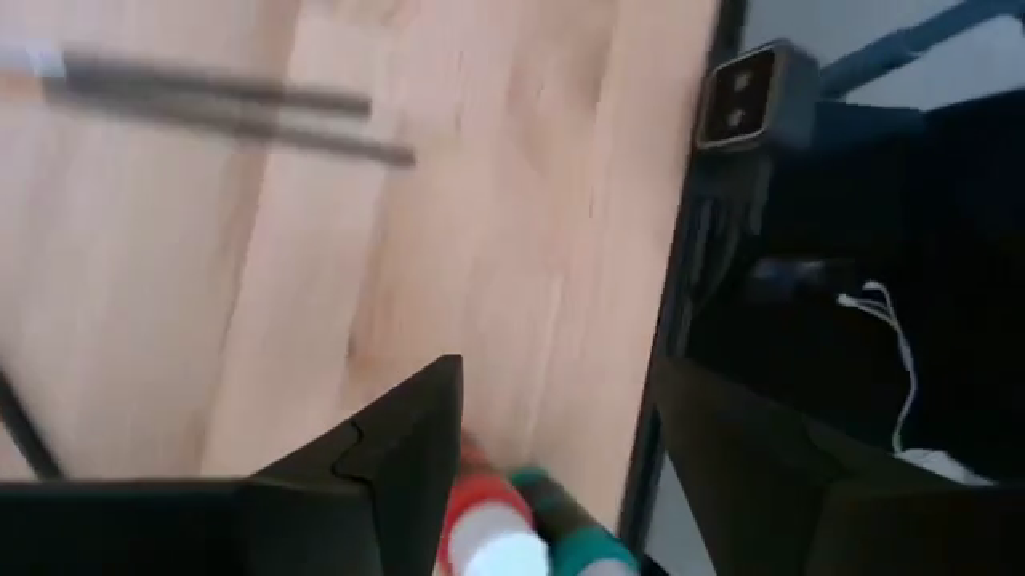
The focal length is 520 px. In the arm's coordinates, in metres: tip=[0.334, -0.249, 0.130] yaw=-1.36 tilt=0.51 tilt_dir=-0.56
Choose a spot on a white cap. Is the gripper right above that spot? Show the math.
White cap: pixel (497, 546)
Spot straight below the gripper: (432, 337)
Offset right in the picture ≈ 0.000 m
Offset up in the picture ≈ -0.054 m
Picture right, in the arm's axes = (cos(yaw), sin(yaw)) = (cos(-1.36), sin(-1.36)) = (0.209, -0.978)
Picture up, in the arm's axes = (-sin(yaw), cos(yaw)) = (0.978, 0.209)
Move = offset right * picture right + offset up * picture up = 0.000 * (0.209, -0.978) + (-0.054) * (0.978, 0.209) = (-0.053, -0.011) m
New position = tip + move = (0.334, -0.249) + (-0.053, -0.011) = (0.281, -0.260) m
Distance to move = sqrt((-0.053)^2 + (-0.011)^2) = 0.054 m
Lined up (within 0.02 m)? 0.054 >= 0.02, so no
